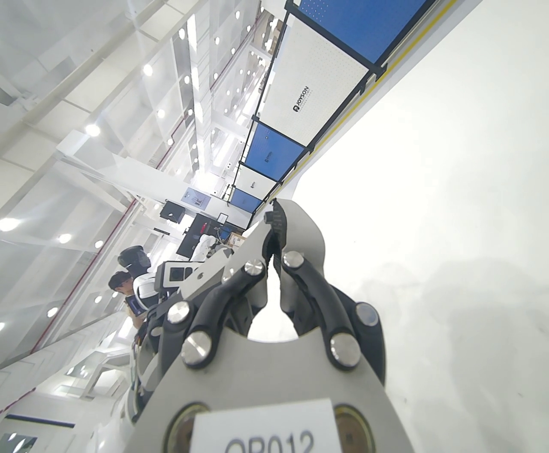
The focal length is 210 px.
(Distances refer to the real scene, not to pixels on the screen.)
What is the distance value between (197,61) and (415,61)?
6.852m

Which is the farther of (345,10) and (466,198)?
(345,10)

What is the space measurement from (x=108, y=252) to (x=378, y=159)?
751.2 cm

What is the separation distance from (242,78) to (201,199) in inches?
185.54

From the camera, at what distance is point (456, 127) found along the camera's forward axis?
19.7cm

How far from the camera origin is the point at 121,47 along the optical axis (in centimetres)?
481.3

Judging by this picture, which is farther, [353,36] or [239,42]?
[239,42]

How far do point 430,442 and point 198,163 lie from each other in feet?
24.258

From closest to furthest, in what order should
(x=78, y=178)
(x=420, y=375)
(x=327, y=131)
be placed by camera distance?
(x=420, y=375), (x=327, y=131), (x=78, y=178)

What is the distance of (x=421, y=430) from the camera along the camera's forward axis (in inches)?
4.91

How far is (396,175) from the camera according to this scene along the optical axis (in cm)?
24.8

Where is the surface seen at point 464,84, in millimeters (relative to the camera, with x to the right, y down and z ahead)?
(202, -143, 209)

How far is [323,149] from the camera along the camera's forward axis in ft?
8.350

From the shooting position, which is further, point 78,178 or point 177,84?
point 177,84

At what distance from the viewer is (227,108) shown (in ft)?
21.892

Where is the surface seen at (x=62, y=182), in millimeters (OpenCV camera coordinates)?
(-5061, -799, 4448)

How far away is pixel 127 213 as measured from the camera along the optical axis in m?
5.803

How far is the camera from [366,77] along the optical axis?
6.574 ft

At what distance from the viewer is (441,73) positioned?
9.77 inches

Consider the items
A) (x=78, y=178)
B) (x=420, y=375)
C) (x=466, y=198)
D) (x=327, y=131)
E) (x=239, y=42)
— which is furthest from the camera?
(x=239, y=42)

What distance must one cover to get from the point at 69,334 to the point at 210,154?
6988mm

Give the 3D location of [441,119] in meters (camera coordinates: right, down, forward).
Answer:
(0.186, -0.110, 0.220)

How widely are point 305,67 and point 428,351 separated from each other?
261.2cm
